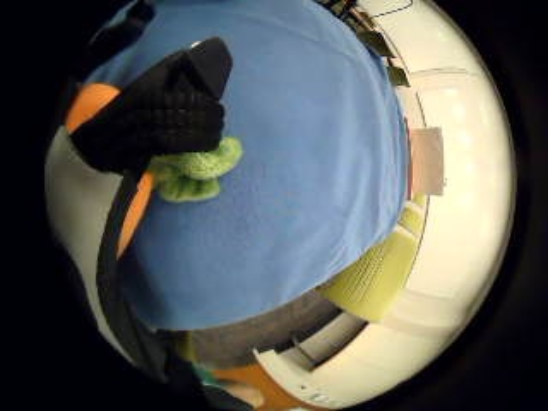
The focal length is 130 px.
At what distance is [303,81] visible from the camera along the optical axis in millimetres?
91

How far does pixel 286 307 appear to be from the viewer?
4.324ft
